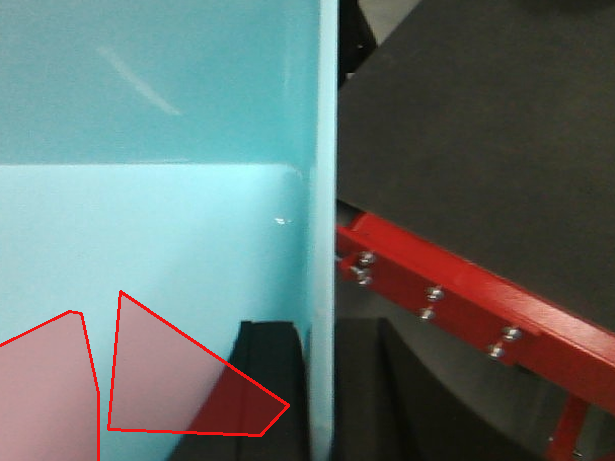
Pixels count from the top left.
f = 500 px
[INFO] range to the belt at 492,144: 62.3 cm
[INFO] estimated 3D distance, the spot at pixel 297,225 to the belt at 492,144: 47.3 cm
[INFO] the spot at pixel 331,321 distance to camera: 10.6 cm
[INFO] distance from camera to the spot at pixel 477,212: 50.7 cm
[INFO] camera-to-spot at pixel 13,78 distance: 21.2 cm
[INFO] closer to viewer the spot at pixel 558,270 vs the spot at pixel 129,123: the spot at pixel 129,123
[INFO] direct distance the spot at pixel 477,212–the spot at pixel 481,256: 5.7 cm
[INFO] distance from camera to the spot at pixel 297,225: 22.5 cm
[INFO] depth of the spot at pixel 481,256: 53.7 cm
